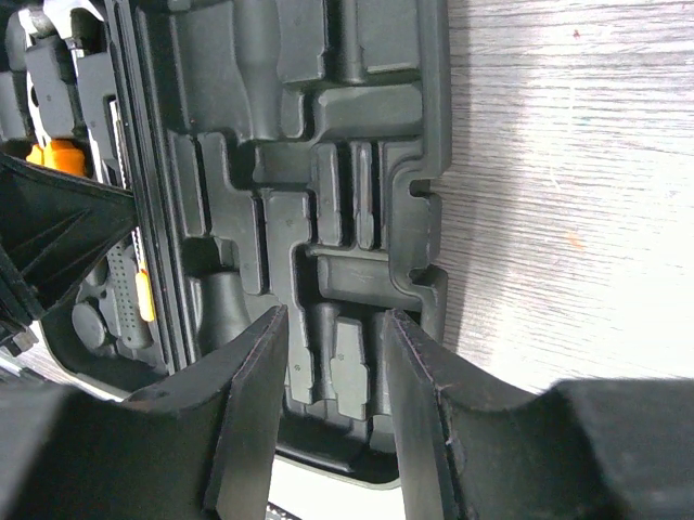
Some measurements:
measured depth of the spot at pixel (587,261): 16.2cm
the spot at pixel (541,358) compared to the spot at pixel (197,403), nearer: the spot at pixel (197,403)
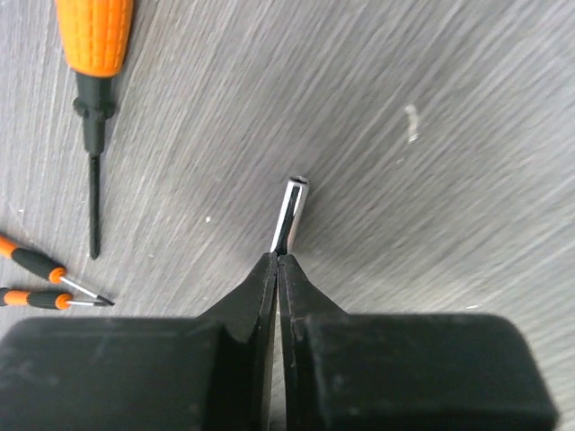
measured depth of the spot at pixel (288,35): 12.3cm
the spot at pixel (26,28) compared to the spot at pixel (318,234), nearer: the spot at pixel (318,234)
